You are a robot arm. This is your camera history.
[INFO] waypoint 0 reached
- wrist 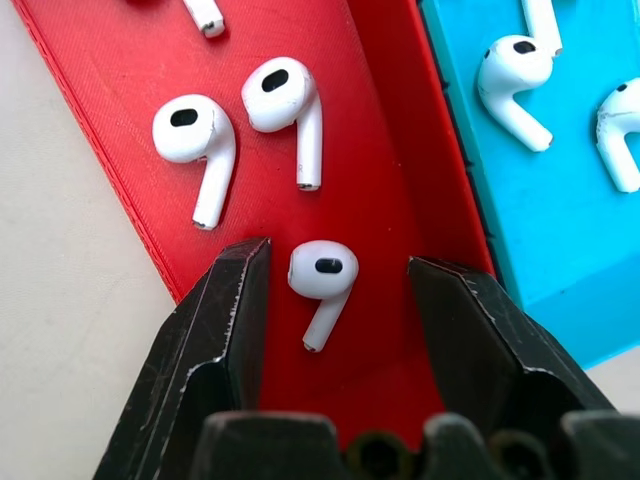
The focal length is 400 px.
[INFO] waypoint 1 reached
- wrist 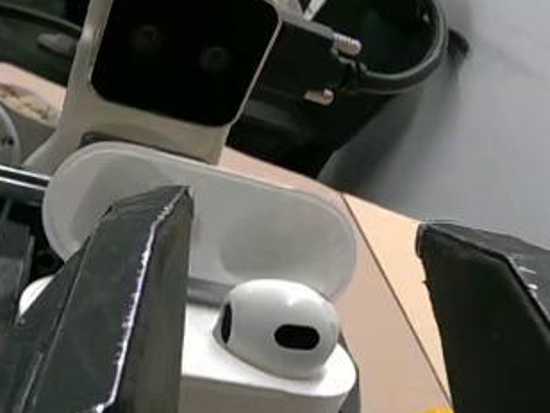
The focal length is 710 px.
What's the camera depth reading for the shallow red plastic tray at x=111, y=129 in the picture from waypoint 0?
94mm
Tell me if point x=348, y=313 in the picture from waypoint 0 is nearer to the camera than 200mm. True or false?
true
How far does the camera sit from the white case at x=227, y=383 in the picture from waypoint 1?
111mm
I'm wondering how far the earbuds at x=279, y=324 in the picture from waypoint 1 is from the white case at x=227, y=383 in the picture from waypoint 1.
12mm
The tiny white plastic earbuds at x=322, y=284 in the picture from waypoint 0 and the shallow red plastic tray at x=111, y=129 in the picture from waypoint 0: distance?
63mm
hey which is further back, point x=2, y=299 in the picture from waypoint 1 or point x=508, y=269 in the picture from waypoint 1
point x=2, y=299 in the picture from waypoint 1
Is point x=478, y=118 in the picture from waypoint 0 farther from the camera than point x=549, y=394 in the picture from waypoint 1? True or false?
true
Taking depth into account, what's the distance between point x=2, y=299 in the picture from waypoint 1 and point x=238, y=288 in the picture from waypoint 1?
46mm
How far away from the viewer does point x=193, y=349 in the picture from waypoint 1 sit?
115mm
